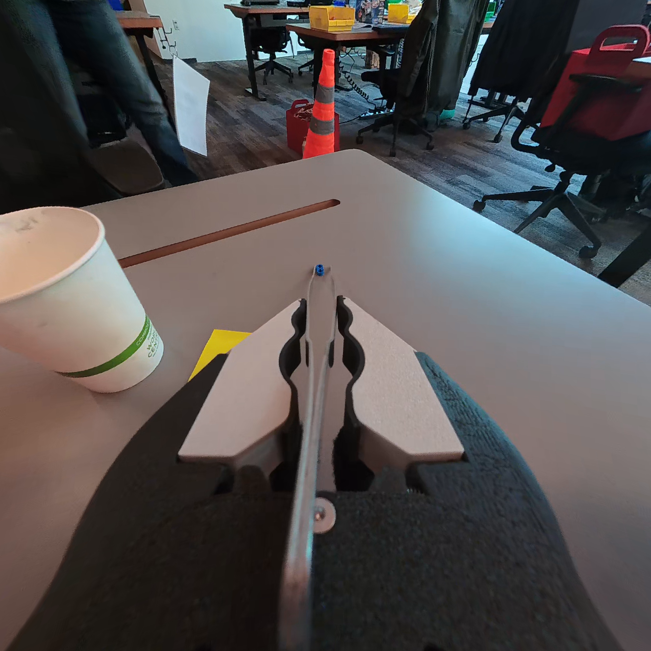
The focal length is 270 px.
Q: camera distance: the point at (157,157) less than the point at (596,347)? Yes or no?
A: No
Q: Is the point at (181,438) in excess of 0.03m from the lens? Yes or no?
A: Yes
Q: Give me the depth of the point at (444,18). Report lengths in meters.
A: ~1.689m
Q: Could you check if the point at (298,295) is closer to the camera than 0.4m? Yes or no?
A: Yes
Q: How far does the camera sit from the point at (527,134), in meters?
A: ~2.642m
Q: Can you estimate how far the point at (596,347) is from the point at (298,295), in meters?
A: ~0.278m
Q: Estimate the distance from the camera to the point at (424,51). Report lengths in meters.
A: ~1.738m
